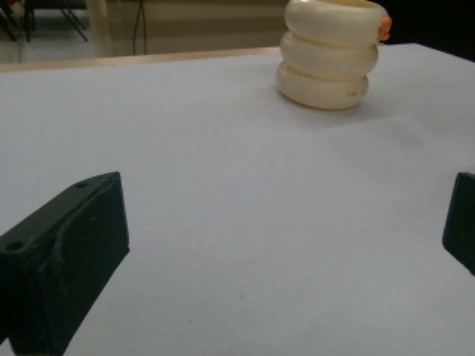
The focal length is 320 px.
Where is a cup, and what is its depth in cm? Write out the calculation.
Pixel: (328, 51)
Edges: (281, 46), (375, 59)
Size in the image = sqrt((375 - 281)^2 + (59 - 46)^2) = 95 px
Physical size ≈ 9.5 cm
Depth = focal length * physical size / size in the image = 320 * 9.5 / 95 = 32.0 cm
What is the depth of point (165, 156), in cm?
24.3
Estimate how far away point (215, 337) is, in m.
0.137
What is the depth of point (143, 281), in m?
0.156
